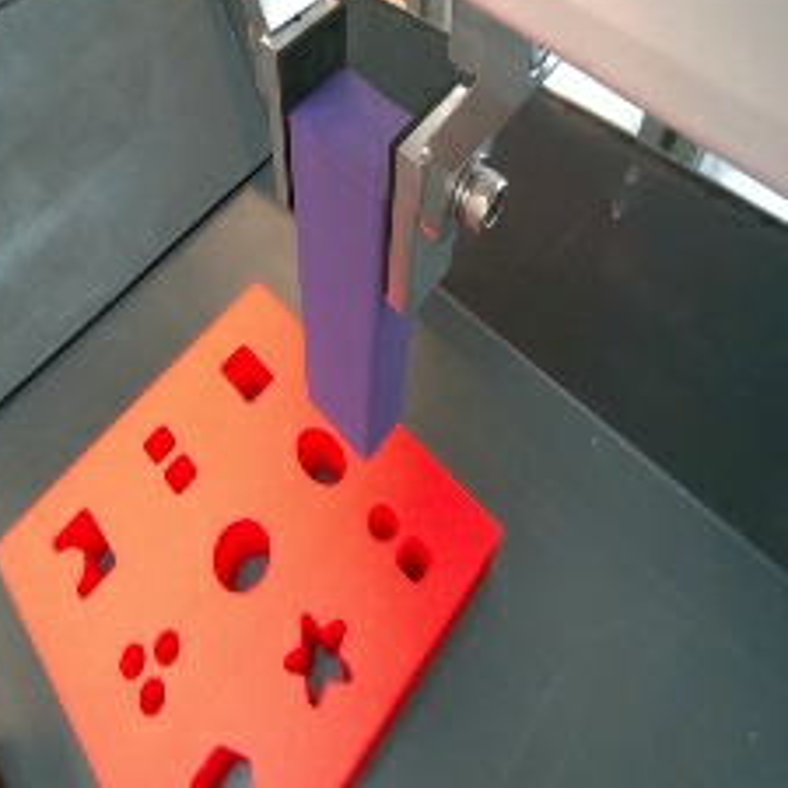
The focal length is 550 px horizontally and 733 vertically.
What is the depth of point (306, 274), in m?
0.161
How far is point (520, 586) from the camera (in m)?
0.354
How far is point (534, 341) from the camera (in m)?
0.422
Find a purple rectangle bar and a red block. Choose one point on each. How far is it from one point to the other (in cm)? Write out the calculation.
Purple rectangle bar: at (341, 134), depth ≈ 12.9 cm
Red block: at (218, 579), depth ≈ 33.0 cm
Difference across the image ≈ 16.1 cm
Depth difference = 33.0 - 12.9 = 20.1 cm
Straight-line distance = √(difference across the image² + depth difference²) = √(16.1² + 20.1²) = 25.8 cm
